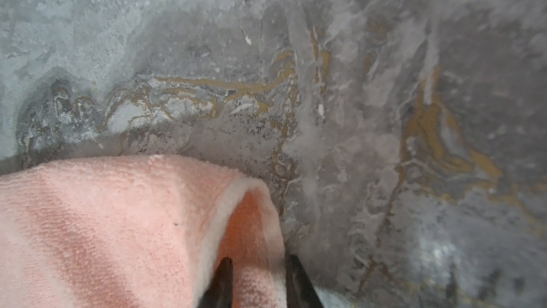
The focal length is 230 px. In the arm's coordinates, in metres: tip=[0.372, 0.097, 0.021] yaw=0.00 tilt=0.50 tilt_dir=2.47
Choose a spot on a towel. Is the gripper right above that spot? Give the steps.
Towel: at (91, 246)
Spot straight below the gripper: (258, 266)
Error right in the image ≈ -0.103 m
Error up in the image ≈ -0.013 m, after correcting for the viewing angle (in raw pixels, the point is above the landing spot)
Image right, in the arm's axes = (cos(yaw), sin(yaw)) = (cos(0.00), sin(0.00)) = (1.000, 0.000)
Image up, in the arm's axes = (-sin(yaw), cos(yaw)) = (0.000, 1.000)
Move = error right × image right + error up × image up = -0.103 × (1.000, 0.000) + (-0.013) × (0.000, 1.000) = (-0.103, -0.013) m
New position = tip + move = (0.372, 0.097) + (-0.103, -0.013) = (0.269, 0.084) m
Length of the move = √((-0.103)² + (-0.013)²) = 0.104 m
Lined up (within 0.02 m)? 0.104 ≥ 0.02, so no
